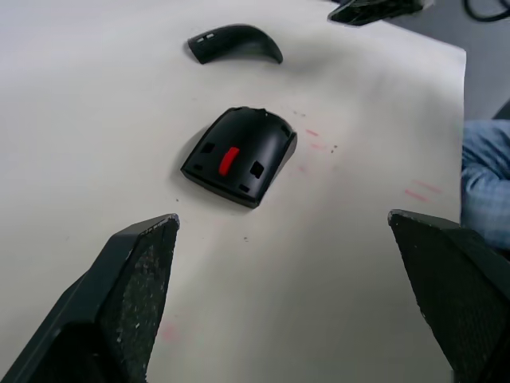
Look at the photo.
| width of the mouse at (241,153) in scene (cm) | 5.8 |
| depth to the mouse at (241,153) (cm) | 20.2 |
